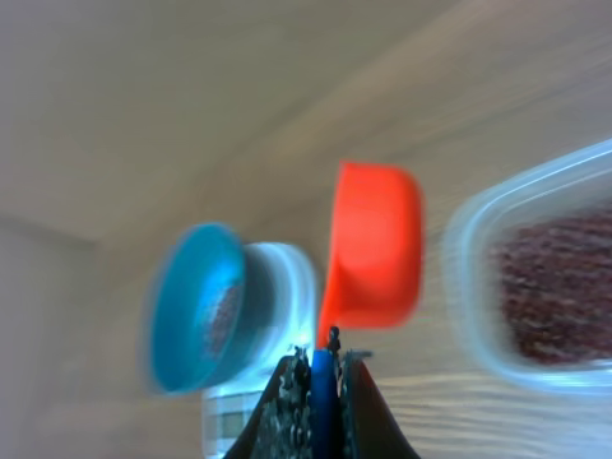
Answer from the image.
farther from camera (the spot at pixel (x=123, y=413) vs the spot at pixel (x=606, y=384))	The spot at pixel (x=123, y=413).
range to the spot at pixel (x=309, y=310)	41cm.
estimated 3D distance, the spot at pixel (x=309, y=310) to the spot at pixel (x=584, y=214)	25cm.
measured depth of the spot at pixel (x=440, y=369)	31cm.
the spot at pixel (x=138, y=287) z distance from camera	80cm.
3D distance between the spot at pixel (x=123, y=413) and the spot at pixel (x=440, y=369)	56cm.
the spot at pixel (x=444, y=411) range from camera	30cm.
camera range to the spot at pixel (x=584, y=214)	24cm.
